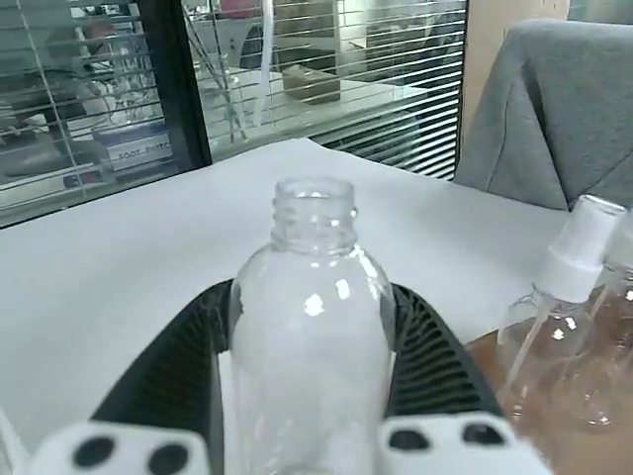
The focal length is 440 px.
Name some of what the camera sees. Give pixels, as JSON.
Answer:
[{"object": "uncapped bottle", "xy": [312, 327]}]

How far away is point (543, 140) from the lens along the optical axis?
1.641ft

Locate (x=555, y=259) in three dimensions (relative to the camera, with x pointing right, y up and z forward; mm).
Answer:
(96, -9, 189)

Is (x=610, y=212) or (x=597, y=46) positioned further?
(x=597, y=46)

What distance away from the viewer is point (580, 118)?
0.461 m

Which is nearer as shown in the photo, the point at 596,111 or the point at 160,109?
the point at 596,111

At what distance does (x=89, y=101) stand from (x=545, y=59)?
73.7 centimetres

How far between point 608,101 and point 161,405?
0.490 metres

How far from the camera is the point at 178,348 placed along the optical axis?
0.336 ft

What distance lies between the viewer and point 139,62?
0.820 m

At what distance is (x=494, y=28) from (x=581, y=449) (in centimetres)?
96.1

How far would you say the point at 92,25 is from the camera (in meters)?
0.765

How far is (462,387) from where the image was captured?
0.299 feet

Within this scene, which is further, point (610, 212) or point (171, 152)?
point (171, 152)

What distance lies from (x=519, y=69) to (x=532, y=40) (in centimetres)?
3.1

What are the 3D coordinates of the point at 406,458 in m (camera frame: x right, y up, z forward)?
(0.013, -0.036, 0.072)

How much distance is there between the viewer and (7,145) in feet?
2.487

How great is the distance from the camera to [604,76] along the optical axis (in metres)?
0.428
